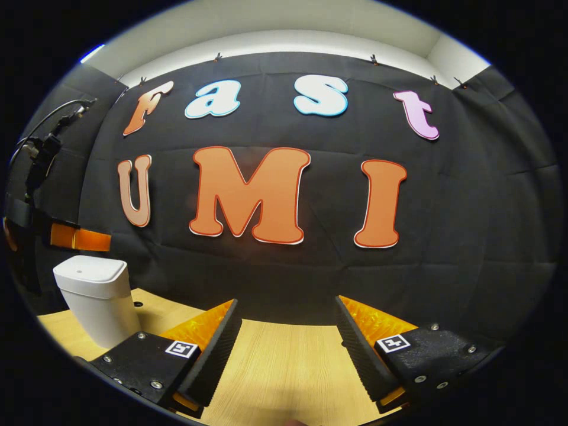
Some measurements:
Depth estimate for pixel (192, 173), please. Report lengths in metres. Looks like 0.549 metres.
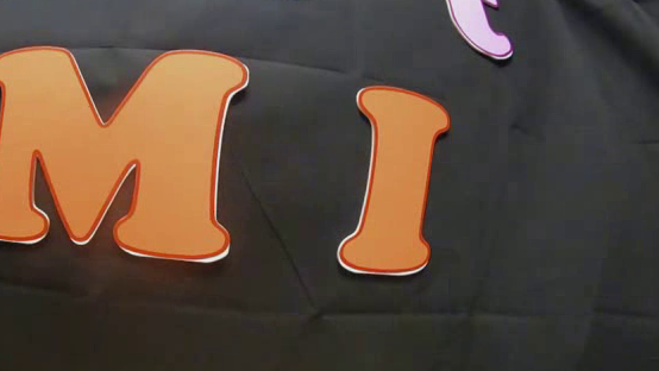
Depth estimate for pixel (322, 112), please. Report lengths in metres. Looks like 0.510 metres.
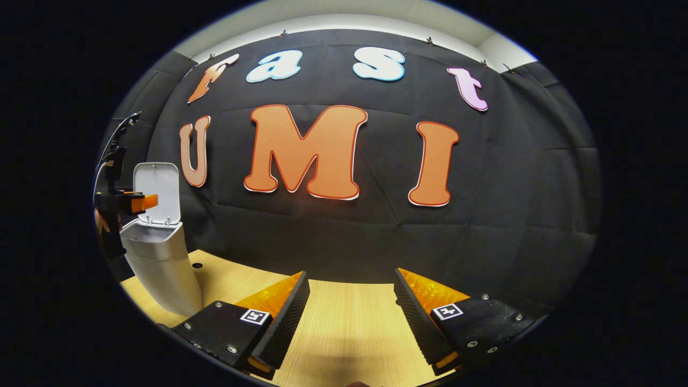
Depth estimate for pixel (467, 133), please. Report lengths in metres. Looks like 0.438 metres.
